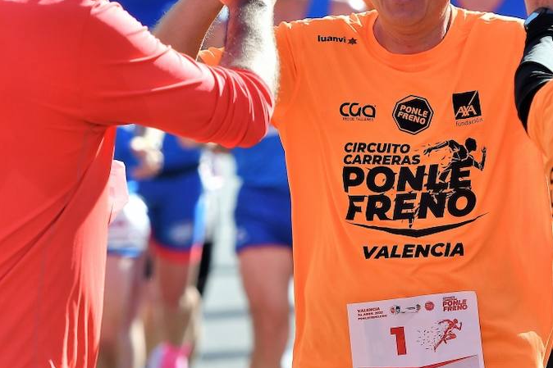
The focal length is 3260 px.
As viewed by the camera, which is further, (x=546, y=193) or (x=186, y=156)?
(x=186, y=156)

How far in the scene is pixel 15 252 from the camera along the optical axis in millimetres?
6184

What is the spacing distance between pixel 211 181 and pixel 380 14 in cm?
836

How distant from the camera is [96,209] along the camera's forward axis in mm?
6496

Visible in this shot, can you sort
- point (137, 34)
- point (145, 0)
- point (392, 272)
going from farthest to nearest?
point (145, 0)
point (392, 272)
point (137, 34)

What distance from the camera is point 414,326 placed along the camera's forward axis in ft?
24.2

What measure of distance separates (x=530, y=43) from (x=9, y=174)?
1.59 m

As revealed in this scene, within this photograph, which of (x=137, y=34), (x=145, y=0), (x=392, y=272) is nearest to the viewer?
(x=137, y=34)

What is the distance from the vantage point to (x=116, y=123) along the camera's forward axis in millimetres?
6328

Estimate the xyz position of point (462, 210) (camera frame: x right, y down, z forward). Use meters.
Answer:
(0.43, 0.06, 7.50)

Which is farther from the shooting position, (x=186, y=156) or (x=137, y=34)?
(x=186, y=156)

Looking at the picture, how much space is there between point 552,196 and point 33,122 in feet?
3.41

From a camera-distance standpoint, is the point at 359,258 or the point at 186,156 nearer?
the point at 359,258

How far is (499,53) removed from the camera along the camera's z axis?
7.82 m

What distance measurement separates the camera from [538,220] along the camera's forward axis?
7.70 m

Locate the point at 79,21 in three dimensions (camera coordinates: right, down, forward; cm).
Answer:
(-37, -31, 618)

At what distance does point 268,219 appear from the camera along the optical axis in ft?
46.3

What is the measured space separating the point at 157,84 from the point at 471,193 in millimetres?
1428

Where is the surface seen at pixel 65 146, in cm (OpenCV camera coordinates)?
(-40, -7, 627)

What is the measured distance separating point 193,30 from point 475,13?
0.81m

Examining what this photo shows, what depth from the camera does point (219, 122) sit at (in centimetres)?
636

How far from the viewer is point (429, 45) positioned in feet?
25.9

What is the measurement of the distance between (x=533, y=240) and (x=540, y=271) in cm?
8
